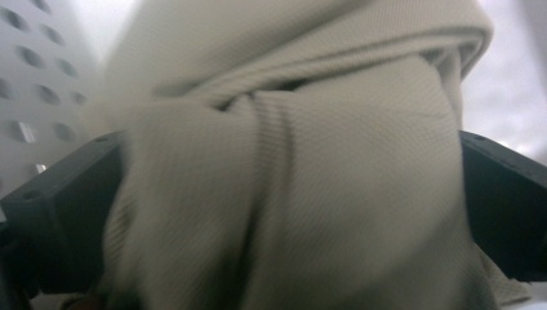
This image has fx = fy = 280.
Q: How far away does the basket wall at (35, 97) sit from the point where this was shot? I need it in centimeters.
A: 10.1 centimeters
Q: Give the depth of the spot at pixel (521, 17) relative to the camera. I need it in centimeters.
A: 12.7 centimeters
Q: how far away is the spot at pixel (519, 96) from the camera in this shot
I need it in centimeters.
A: 12.9 centimeters
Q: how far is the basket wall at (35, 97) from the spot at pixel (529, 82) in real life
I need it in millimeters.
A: 207 millimeters
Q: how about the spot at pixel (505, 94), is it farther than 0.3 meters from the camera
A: no
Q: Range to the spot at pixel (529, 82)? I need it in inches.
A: 5.1 inches
